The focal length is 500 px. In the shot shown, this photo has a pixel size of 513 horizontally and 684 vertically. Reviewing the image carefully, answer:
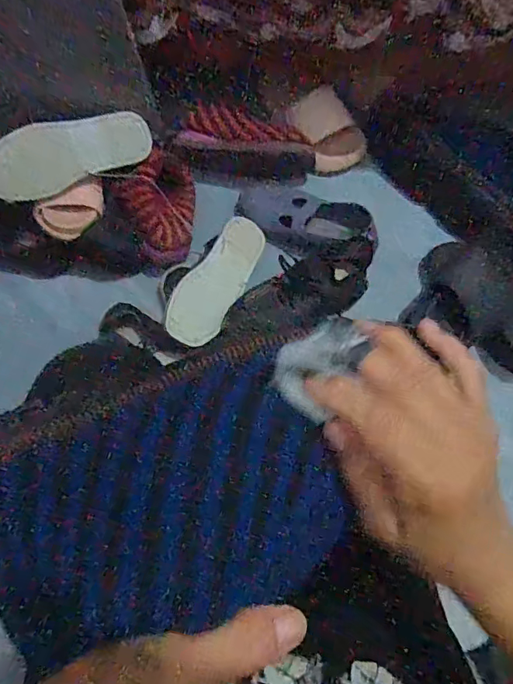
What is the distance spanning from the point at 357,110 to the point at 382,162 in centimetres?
9.0

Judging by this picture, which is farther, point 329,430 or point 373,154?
point 373,154

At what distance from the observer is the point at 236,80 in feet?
2.415

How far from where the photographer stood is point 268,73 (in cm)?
74.5

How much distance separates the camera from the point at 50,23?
2.045 ft

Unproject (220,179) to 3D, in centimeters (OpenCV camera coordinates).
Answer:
(-5.6, -25.7, 80.0)

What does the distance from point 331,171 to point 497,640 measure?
74.4 cm

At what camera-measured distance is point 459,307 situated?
2.603ft

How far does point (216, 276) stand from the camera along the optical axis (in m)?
0.745

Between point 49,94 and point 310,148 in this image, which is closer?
point 49,94

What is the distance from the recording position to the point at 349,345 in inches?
9.27

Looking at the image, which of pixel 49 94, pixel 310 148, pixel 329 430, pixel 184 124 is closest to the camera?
pixel 329 430

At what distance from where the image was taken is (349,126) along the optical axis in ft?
2.657

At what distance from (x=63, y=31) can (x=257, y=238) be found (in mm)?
353

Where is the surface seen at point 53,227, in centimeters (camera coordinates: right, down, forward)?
(-28.9, -16.3, 72.3)

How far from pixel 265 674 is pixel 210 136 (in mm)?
707

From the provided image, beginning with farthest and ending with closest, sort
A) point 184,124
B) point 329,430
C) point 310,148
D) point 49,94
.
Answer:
point 310,148
point 184,124
point 49,94
point 329,430

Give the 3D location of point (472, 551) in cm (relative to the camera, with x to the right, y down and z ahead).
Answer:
(10.8, 10.5, 24.2)

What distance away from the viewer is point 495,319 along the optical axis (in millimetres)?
774

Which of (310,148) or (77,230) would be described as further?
(310,148)

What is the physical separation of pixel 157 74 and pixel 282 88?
18.7cm

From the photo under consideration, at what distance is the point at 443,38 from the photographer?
0.751 m

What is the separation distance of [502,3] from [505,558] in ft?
2.589
